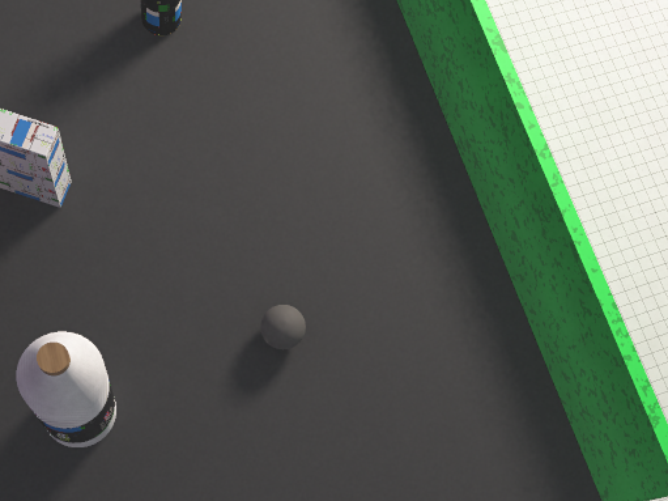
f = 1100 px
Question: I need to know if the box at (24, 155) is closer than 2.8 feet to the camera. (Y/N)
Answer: N

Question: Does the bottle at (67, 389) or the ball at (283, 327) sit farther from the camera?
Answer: ball

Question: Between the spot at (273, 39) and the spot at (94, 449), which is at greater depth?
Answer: spot at (273, 39)

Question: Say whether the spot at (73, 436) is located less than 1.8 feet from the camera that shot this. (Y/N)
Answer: N

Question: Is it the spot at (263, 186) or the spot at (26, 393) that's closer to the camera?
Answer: spot at (26, 393)

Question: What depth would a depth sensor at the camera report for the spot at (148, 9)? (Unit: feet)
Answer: 4.8

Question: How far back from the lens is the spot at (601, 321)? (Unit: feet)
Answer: 4.5

